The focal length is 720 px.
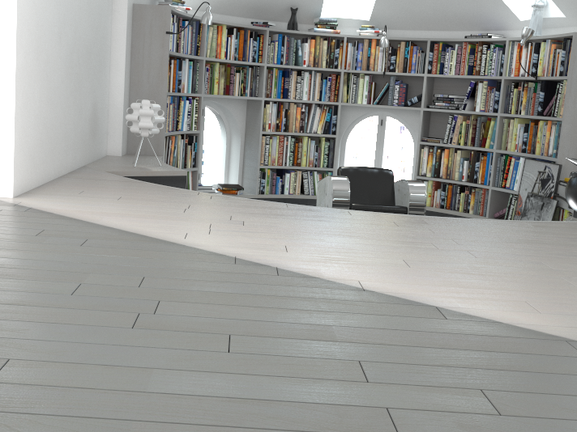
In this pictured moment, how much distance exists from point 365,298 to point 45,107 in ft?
8.86

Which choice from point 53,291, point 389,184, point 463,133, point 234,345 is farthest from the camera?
point 463,133

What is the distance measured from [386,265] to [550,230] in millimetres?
1566

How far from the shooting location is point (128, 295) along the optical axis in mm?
2156

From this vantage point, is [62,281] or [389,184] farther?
[389,184]

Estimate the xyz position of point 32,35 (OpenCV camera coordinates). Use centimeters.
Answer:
(-141, -100, 386)

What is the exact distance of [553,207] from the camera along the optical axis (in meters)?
6.70

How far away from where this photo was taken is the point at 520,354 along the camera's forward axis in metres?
1.93

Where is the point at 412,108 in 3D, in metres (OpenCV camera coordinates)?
(1.40, -1.22, 8.22)

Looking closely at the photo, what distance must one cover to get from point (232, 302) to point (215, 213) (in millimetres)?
1584

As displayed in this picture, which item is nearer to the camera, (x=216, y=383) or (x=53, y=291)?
(x=216, y=383)

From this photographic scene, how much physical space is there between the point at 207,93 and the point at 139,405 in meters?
6.34

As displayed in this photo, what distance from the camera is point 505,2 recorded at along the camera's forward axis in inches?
294

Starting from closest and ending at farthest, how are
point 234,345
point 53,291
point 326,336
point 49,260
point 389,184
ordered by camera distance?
point 234,345, point 326,336, point 53,291, point 49,260, point 389,184

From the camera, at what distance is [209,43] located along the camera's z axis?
7426 millimetres

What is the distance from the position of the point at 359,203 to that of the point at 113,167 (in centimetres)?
230

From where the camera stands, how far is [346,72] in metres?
8.41

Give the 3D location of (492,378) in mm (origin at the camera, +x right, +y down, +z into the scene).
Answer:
(480, 384, 1749)

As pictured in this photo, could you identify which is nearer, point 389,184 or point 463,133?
point 389,184

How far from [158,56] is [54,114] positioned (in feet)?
7.12

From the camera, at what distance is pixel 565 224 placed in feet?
13.9

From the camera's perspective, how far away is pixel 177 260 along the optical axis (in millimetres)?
2639

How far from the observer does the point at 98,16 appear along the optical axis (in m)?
5.52
